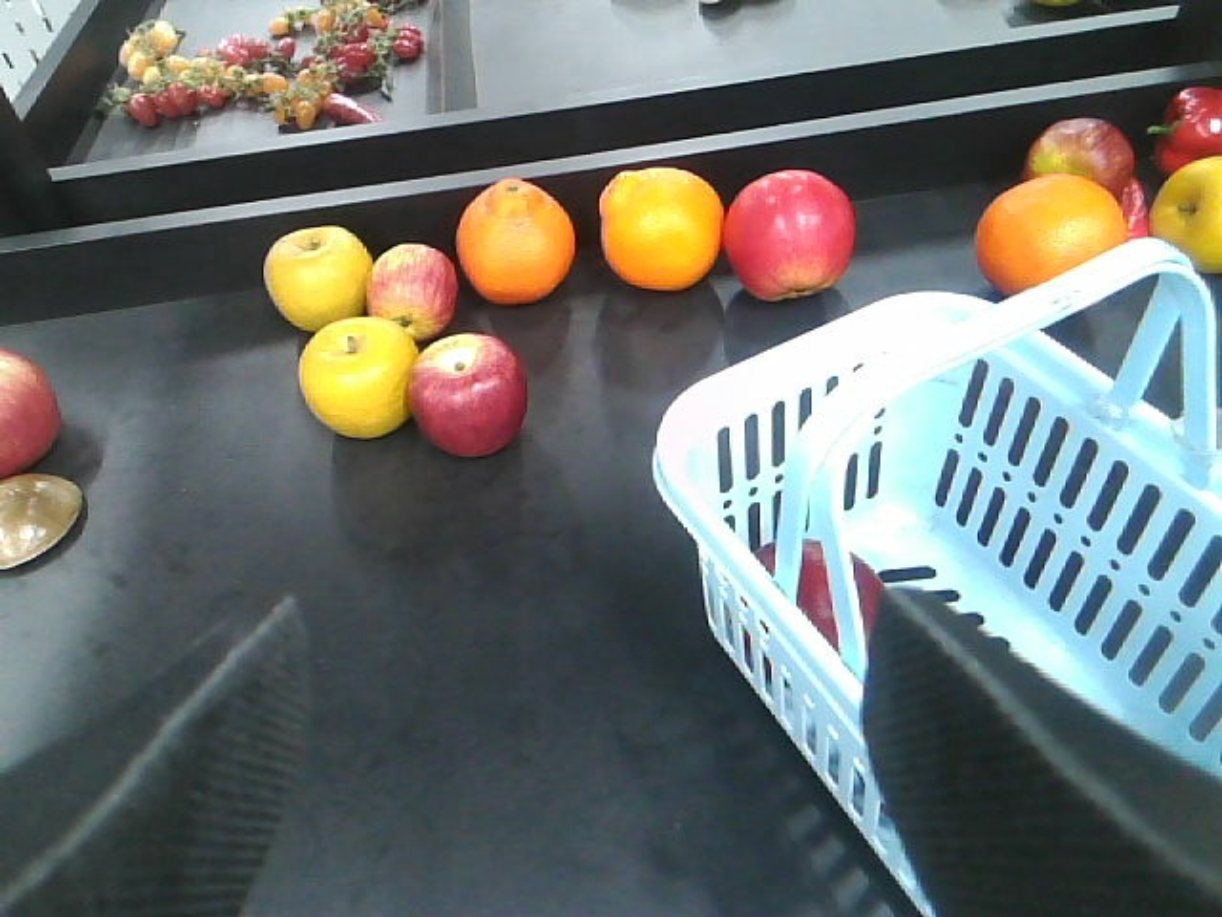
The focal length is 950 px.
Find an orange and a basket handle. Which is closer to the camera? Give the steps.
Orange: pixel (659, 211), depth ≈ 68.1 cm
Basket handle: pixel (1180, 297), depth ≈ 34.2 cm
Comparison: 34.2 < 68.1
Answer: basket handle
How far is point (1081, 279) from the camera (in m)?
0.32
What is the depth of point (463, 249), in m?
0.71
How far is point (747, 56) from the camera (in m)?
1.00
